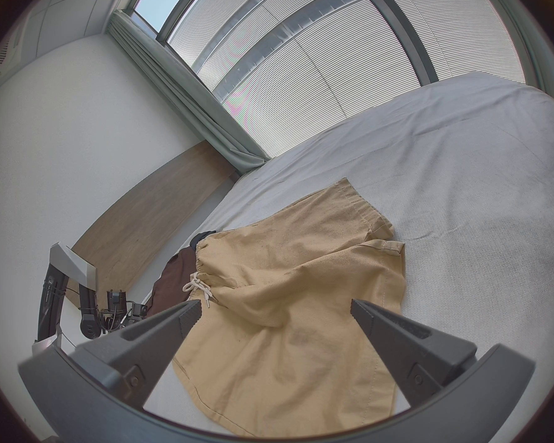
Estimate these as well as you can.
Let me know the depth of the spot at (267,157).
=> about 126.7 centimetres
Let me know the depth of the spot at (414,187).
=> about 20.8 centimetres
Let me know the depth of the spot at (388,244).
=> about 14.9 centimetres
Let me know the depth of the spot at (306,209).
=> about 34.5 centimetres
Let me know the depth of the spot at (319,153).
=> about 62.4 centimetres
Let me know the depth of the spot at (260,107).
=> about 105.3 centimetres
